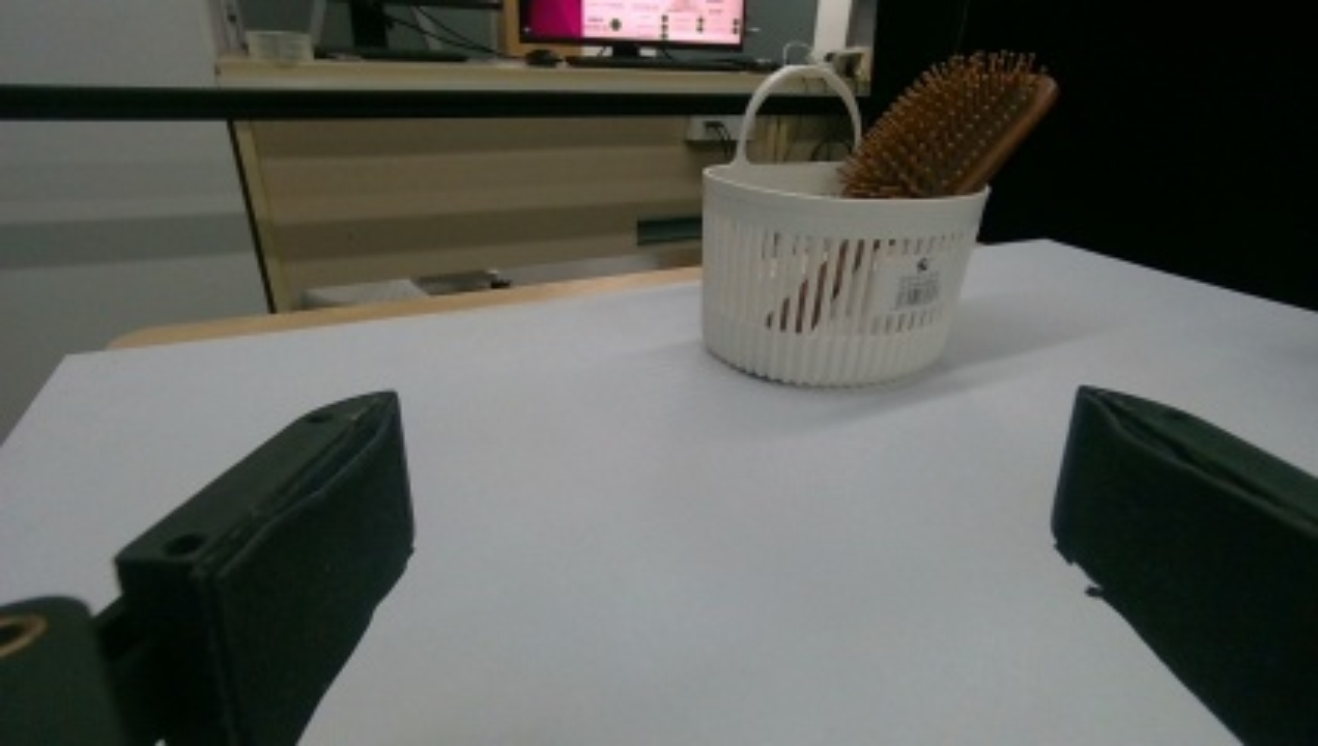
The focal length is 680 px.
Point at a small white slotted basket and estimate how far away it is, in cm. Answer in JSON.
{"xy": [840, 293], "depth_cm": 33.0}
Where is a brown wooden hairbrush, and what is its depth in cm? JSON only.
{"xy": [946, 125], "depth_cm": 37.9}
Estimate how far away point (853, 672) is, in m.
0.19
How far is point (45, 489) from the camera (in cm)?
25.8
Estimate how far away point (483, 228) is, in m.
1.47
